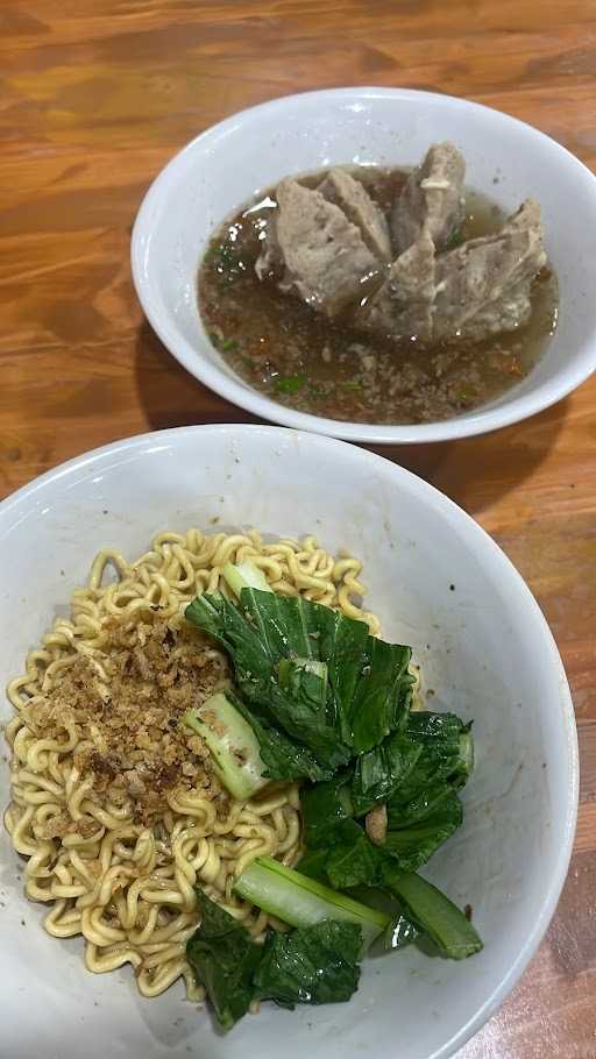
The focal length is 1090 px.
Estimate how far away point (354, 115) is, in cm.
40.0
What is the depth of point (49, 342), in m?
0.38
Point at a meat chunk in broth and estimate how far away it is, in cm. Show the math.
Pixel: (490, 279)
Edges: (438, 339), (539, 207)
Size in the image = √((539 - 438)² + (339 - 207)²) = 166 px
Physical size ≈ 5.5 cm
Depth = focal length × physical size / size in the image = 1090 × 5.5 / 166 = 36.1 cm
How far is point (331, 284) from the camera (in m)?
0.38
